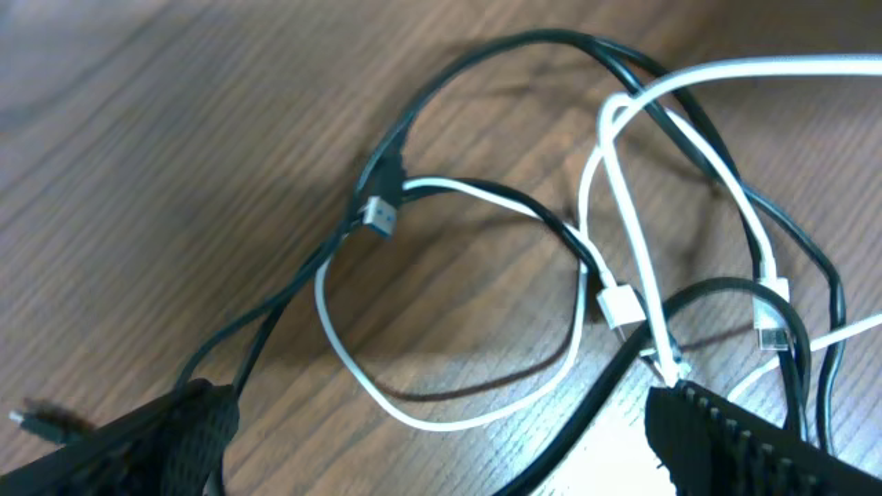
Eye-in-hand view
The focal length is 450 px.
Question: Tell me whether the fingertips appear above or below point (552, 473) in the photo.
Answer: Above.

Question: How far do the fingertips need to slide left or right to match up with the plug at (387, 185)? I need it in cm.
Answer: 2.2 cm left.

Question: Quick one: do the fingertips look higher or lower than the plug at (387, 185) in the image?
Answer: Lower.

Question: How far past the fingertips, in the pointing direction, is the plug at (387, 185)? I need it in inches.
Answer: About 4.0 in.

